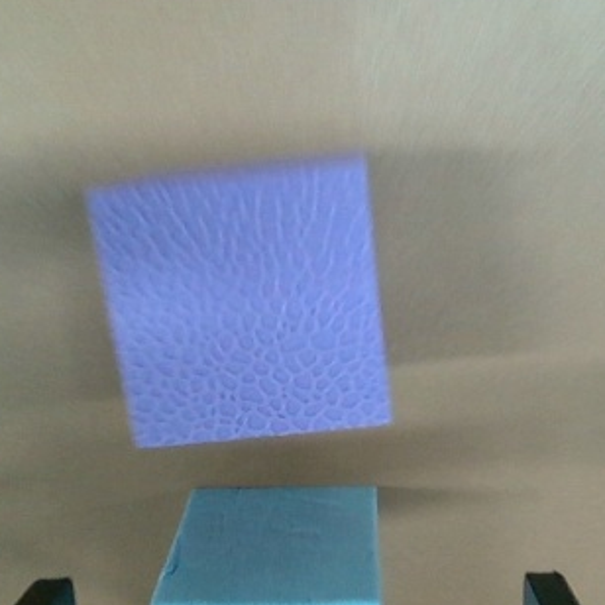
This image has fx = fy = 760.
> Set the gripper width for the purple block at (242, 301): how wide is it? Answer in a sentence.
Edge to edge, the purple block at (242, 301) spans 2.3 inches.
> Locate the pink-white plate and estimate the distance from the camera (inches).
I don't see the pink-white plate anywhere in the frame.
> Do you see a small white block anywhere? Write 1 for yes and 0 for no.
0
